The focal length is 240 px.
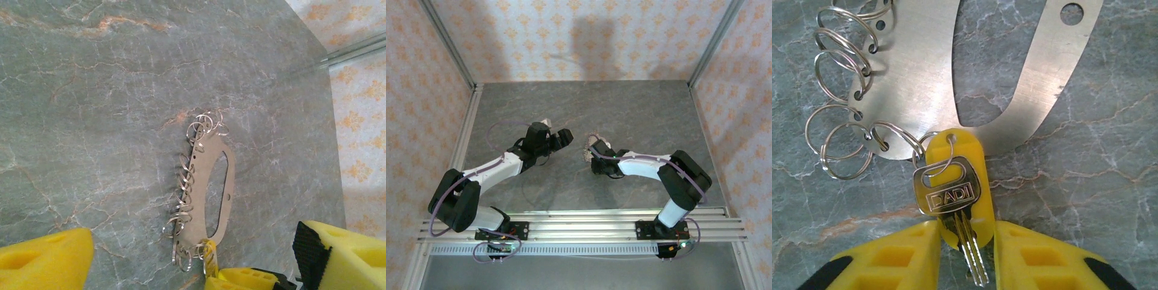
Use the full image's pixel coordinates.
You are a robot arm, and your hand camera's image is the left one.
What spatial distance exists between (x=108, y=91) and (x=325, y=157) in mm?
534

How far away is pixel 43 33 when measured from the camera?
0.18 metres

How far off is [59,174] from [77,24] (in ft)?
0.40

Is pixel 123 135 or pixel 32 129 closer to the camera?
pixel 32 129

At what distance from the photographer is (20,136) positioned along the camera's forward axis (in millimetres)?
157

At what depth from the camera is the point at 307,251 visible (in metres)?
0.08

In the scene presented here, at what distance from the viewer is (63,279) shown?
7.5 centimetres

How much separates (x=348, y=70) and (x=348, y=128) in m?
0.17

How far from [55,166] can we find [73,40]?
0.10m

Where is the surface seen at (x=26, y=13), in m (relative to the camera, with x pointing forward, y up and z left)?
(0.170, 0.095, 0.118)

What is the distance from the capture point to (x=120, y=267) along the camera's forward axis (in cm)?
19.1

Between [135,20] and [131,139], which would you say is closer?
[131,139]

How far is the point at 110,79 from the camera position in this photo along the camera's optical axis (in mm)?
208

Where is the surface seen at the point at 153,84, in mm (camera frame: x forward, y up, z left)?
(240, 62, 37)

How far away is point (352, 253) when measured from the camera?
0.07m

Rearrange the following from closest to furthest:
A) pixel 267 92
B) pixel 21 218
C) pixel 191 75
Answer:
pixel 21 218 < pixel 191 75 < pixel 267 92

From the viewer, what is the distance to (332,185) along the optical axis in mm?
565

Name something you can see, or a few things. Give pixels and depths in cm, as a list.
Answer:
- plate (202, 200): 26.4 cm
- tag (209, 250): 25.6 cm
